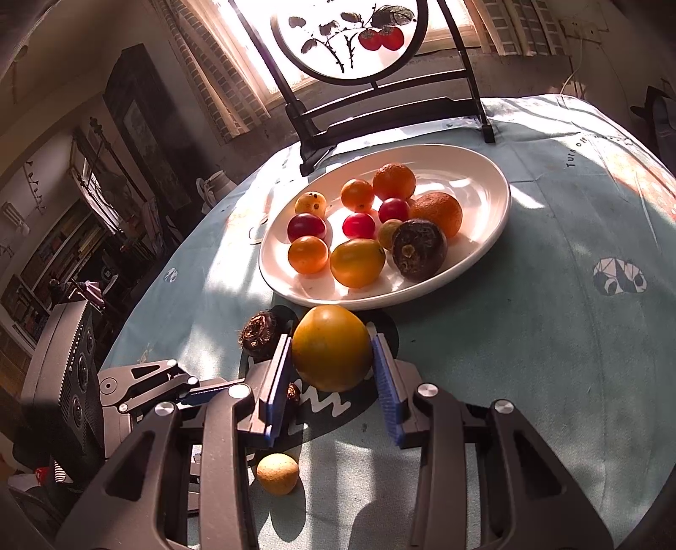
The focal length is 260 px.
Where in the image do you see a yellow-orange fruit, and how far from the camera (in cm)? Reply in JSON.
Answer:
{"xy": [331, 346], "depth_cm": 10.7}

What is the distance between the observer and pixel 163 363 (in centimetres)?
17.2

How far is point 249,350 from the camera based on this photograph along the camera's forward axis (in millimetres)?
204

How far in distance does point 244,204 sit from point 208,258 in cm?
14.0

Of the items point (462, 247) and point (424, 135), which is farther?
point (424, 135)

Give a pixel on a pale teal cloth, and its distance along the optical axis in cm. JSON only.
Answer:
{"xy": [549, 359], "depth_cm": 10.7}

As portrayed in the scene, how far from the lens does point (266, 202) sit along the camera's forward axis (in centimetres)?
44.5

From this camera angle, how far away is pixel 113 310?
8.372 ft

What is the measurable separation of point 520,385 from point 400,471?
0.082 m

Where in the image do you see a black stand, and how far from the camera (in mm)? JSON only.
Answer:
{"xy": [401, 119], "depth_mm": 400}

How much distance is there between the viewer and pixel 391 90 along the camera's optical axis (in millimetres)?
363

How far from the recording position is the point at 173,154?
1291mm

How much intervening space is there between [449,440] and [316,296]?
17.1 centimetres

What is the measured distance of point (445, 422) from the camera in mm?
63

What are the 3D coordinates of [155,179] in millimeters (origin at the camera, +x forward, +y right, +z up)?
(1472, -1311, 702)

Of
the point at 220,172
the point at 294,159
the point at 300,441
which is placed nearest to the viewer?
the point at 300,441

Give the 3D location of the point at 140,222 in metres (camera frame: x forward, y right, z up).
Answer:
(2.148, -2.058, 0.567)

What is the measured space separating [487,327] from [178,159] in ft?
5.884

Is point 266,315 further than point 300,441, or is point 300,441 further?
point 266,315

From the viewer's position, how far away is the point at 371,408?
146 millimetres
